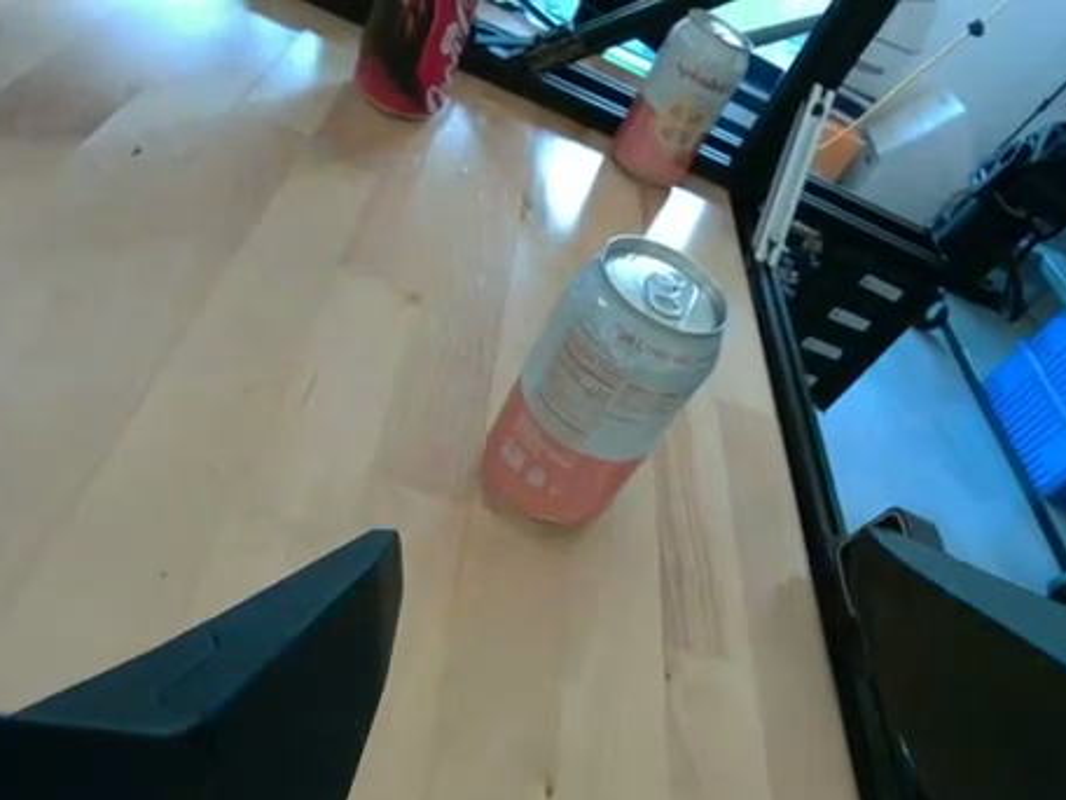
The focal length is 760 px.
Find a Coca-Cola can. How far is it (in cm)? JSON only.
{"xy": [414, 33], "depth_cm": 48.6}
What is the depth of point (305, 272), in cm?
38.8
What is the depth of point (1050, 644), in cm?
6.9
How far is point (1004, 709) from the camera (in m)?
0.074
